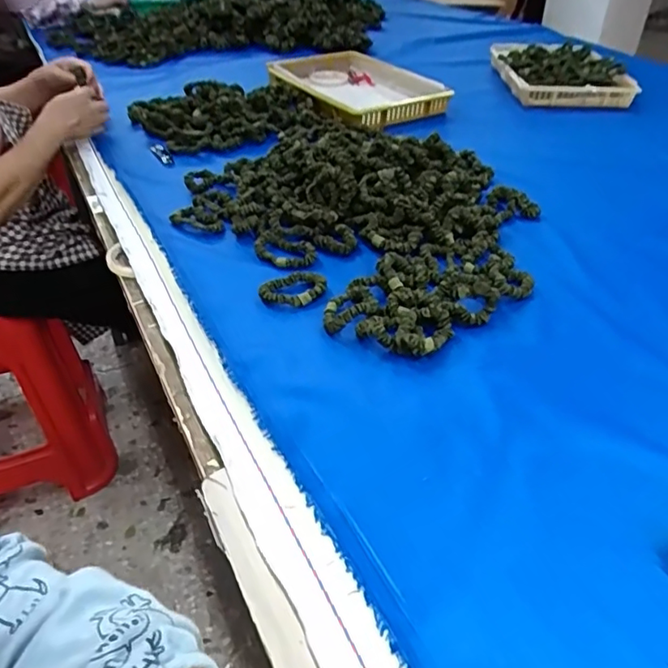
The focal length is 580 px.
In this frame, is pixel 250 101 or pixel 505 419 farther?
pixel 250 101

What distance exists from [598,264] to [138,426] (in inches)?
51.51

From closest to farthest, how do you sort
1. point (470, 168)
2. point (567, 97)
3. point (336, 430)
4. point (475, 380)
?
1. point (336, 430)
2. point (475, 380)
3. point (470, 168)
4. point (567, 97)

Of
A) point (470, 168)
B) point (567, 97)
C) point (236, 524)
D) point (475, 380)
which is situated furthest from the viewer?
point (567, 97)

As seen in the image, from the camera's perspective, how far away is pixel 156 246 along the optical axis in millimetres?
779

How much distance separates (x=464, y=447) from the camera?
502 mm

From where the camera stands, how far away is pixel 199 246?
2.656 feet

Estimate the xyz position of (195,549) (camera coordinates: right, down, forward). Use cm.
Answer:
(-31.0, 48.2, 130.0)

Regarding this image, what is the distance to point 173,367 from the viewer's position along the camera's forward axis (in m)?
0.598

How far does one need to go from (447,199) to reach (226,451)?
1.659 ft

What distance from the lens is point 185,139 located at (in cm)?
113.2

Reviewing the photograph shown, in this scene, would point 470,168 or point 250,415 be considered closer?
point 250,415

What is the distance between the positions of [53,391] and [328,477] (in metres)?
1.018

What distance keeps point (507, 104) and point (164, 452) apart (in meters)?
1.243

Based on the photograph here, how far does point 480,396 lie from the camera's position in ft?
1.837

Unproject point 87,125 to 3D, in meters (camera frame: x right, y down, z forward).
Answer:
(-0.480, -0.406, 1.127)

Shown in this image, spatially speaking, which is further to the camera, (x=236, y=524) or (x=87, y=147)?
(x=87, y=147)

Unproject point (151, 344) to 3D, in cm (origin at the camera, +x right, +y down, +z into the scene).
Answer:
(-20.0, 1.2, 63.5)

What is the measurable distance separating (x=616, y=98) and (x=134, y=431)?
59.64 inches

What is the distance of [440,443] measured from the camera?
0.502 meters

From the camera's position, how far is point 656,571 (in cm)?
42.4

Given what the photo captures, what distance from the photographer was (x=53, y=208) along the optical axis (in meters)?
1.158

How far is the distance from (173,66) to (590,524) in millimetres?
1813
